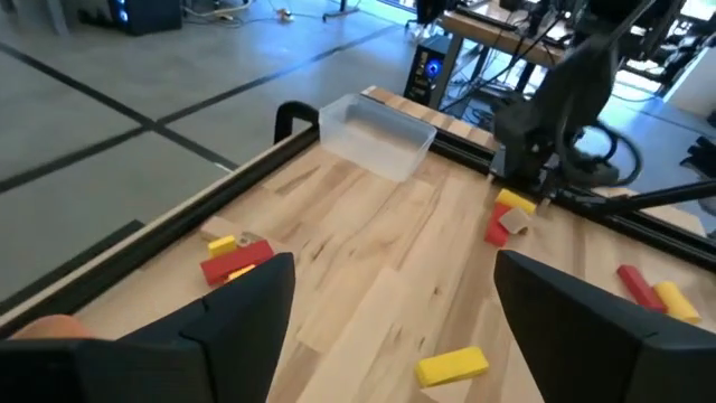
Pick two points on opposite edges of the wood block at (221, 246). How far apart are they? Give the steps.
Actual size ≈ 3.0 cm
Opposite edges: (209, 251), (235, 241)
Size in the image = √((235 - 209)² + (251 - 241)²) = 28 px
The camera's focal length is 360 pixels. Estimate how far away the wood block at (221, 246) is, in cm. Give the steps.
Distance = focal length × actual size / size in the image = 360 × 3.0 / 28 = 38.6 cm
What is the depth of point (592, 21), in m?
0.358
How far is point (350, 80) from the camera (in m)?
3.149
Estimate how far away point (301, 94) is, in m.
2.750
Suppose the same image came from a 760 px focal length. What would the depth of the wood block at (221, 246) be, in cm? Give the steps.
Distance = focal length × actual size / size in the image = 760 × 3.0 / 28 = 81.4 cm
